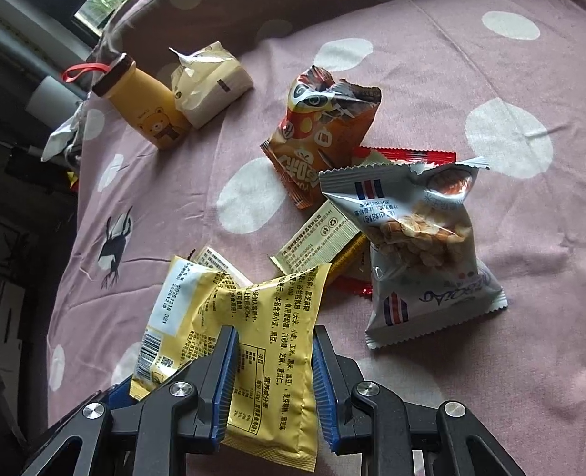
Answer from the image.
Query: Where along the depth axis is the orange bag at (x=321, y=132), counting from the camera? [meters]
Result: Roughly 0.177 m.
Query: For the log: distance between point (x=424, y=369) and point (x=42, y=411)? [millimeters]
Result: Roughly 1946 mm.
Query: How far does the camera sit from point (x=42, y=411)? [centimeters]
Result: Roughly 98.7 cm.
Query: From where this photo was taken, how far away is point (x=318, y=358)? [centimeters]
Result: Roughly 9.5 cm.
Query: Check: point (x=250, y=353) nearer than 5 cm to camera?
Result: No.
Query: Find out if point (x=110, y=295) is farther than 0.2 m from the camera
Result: Yes.
